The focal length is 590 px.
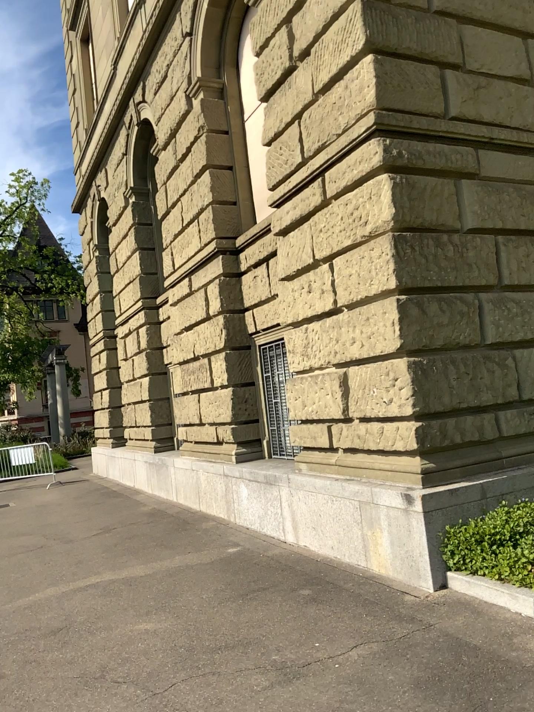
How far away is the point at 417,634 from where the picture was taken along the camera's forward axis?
3621 millimetres

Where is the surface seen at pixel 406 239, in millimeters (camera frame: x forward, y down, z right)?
(4832, -893, 1149)

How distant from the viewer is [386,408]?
187 inches

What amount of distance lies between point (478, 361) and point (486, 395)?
28 centimetres

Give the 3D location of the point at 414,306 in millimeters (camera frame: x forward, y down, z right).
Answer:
(4801, -344, 1209)

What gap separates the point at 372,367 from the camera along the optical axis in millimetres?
4875

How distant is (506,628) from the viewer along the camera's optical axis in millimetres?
3607

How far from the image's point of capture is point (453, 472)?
15.3 feet

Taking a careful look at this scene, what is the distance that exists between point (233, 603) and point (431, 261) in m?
3.12

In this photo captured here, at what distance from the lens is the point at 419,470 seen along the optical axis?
15.3 feet

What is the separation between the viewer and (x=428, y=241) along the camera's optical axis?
16.1ft

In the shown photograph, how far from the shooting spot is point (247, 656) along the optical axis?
3600 millimetres

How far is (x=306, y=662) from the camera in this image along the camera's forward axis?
11.3 feet

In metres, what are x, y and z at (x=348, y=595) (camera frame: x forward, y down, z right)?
(4.40, 1.84, 0.61)

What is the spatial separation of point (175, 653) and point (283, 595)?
3.51 ft
